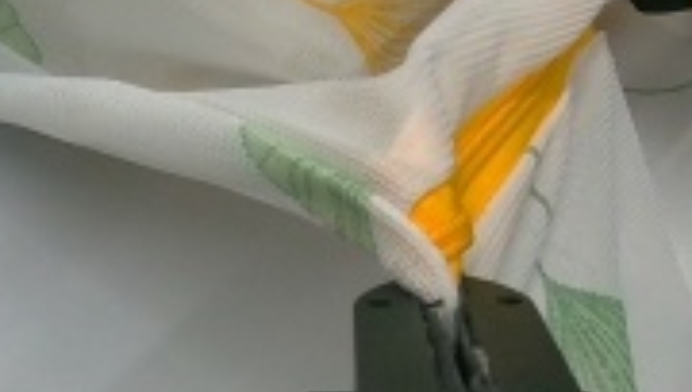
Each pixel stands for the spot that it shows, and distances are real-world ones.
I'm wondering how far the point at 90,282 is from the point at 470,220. 8.7 centimeters.
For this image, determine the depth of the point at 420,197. 12.2 centimeters.
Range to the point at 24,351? 16.7 centimeters.
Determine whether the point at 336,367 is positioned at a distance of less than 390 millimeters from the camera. Yes.
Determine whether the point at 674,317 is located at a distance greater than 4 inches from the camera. Yes.
